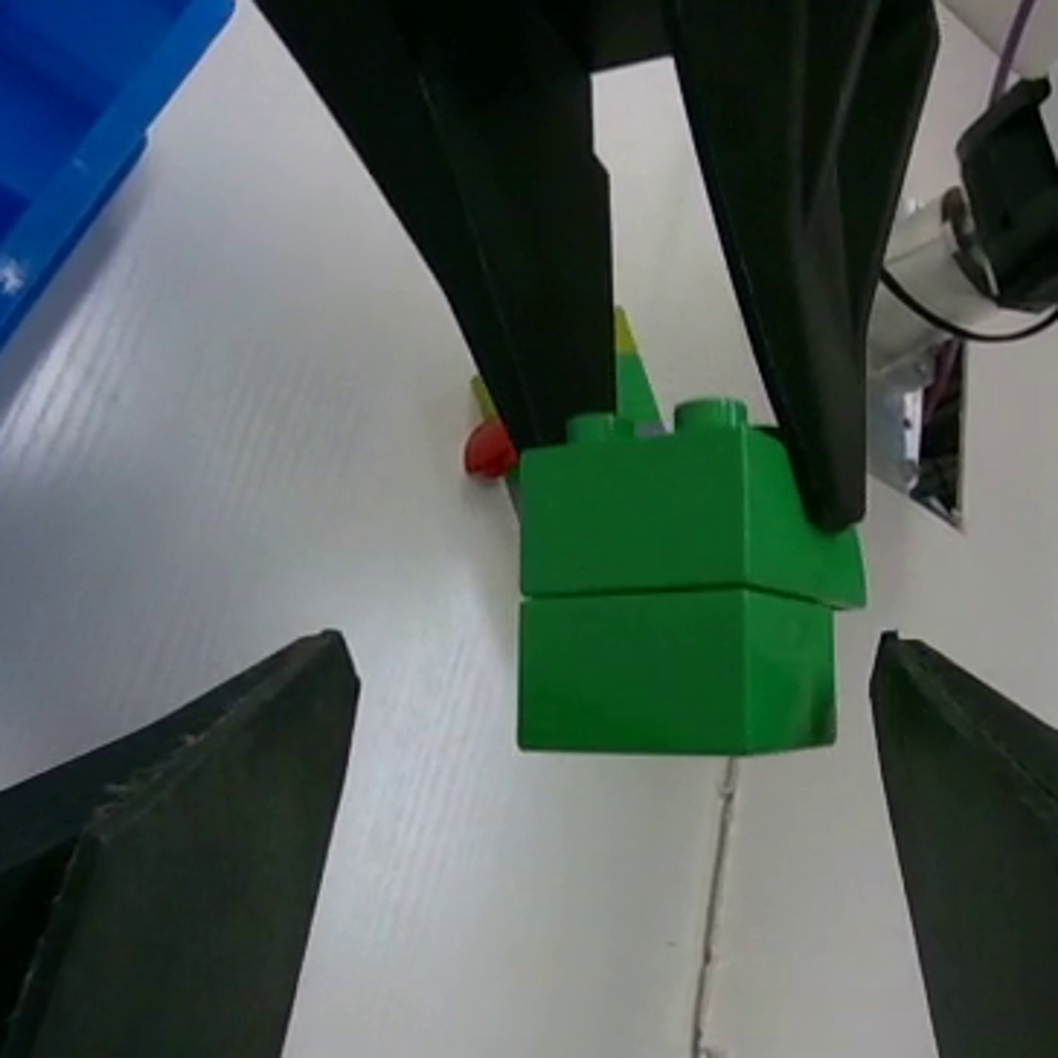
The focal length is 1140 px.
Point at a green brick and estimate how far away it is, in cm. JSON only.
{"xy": [678, 669], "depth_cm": 13.6}
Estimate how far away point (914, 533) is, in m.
0.590
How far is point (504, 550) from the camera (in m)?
0.438
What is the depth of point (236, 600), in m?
0.369
